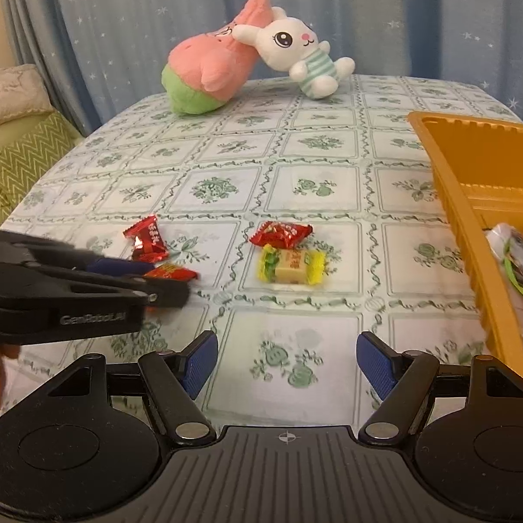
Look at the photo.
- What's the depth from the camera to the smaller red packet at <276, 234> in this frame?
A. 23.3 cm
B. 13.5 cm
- A
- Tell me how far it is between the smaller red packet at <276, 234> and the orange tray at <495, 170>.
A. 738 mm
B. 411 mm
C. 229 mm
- C
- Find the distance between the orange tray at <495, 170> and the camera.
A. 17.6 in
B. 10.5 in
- B
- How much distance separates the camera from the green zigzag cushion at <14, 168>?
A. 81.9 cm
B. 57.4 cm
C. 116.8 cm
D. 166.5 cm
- A
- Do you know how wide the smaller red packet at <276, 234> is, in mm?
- 20 mm
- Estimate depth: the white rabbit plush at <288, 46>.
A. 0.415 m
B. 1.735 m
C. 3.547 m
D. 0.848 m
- A
